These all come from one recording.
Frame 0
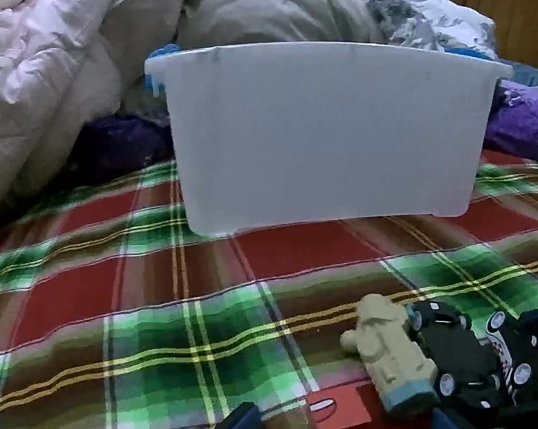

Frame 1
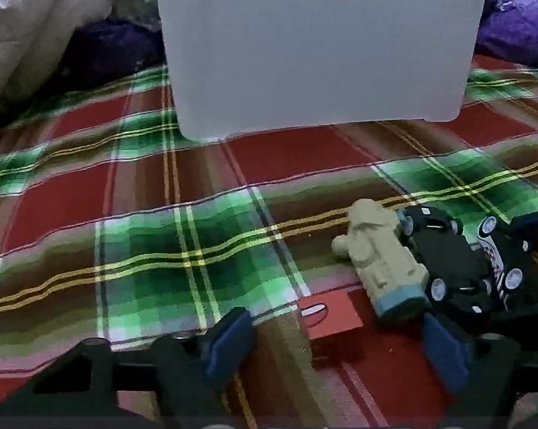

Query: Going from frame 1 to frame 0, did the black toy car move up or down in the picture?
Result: down
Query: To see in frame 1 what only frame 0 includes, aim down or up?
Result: up
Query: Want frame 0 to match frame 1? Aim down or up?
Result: down
